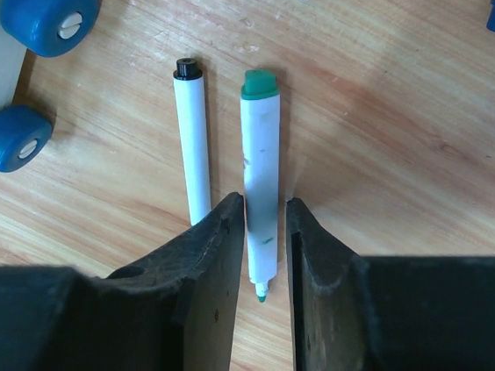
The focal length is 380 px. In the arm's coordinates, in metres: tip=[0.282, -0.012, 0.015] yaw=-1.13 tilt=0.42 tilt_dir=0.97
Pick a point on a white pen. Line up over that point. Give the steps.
White pen: pixel (260, 94)
Going straight down, the gripper lands at: (263, 203)
Gap right in the picture ~ 0.002 m
Gap up in the picture ~ 0.047 m
Picture right, in the arm's axes = (cos(yaw), sin(yaw)) = (cos(-1.13), sin(-1.13)) = (0.427, -0.904)
Picture up, in the arm's axes = (-sin(yaw), cos(yaw)) = (0.904, 0.427)
Move = gap right * picture right + gap up * picture up = 0.002 * (0.427, -0.904) + 0.047 * (0.904, 0.427) = (0.043, 0.018) m
Goal = tip + move = (0.282, -0.012) + (0.043, 0.018) = (0.325, 0.006) m
Length of the move = sqrt(0.043**2 + 0.018**2) = 0.047 m
Already lined up (within 0.02 m)? 0.047 >= 0.02, so no
